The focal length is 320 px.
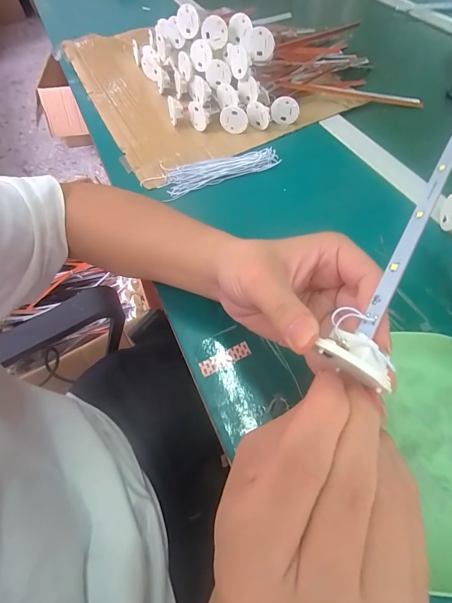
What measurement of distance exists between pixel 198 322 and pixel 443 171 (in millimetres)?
220

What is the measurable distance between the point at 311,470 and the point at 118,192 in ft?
0.912

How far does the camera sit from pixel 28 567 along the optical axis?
29.4cm

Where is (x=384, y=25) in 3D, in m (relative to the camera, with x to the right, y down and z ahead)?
(0.400, -0.699, 0.680)

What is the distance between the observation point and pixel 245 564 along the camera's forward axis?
124mm

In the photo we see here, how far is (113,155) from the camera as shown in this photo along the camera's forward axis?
20.03 inches

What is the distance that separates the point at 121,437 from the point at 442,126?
0.661 metres

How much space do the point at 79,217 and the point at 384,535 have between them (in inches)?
11.84

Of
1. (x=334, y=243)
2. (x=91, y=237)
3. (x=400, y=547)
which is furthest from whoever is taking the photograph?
(x=91, y=237)

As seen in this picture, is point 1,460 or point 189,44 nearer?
point 1,460

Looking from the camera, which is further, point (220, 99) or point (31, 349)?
point (31, 349)

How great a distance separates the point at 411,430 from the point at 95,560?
0.298m

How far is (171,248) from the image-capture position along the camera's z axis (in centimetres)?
25.4

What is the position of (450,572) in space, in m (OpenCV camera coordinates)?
(0.133, 0.154, 0.216)

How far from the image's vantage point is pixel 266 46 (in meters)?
0.377

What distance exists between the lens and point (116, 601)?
0.330 m

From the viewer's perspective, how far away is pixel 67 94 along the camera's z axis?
140.1cm

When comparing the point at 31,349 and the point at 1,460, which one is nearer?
the point at 1,460

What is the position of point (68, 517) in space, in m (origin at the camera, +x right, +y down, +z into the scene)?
(-0.143, 0.189, 0.344)

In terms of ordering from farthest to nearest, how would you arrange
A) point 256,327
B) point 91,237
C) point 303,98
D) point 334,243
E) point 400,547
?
point 303,98, point 91,237, point 256,327, point 334,243, point 400,547

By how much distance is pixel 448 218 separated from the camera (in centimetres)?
31.6

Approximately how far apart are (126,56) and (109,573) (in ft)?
2.436

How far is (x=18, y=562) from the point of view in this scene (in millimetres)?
288
